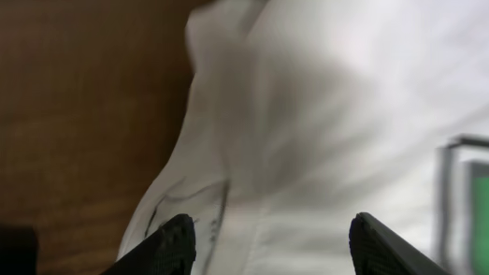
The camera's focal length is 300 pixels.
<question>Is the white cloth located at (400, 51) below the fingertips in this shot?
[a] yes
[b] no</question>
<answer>b</answer>
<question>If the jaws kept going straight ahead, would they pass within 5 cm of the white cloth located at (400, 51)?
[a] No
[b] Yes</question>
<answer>a</answer>
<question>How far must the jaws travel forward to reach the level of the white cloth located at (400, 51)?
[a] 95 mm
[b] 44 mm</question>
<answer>a</answer>
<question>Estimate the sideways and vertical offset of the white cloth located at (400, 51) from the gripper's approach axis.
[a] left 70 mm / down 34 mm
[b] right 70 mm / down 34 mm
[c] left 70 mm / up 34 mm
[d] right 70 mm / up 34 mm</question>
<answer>d</answer>
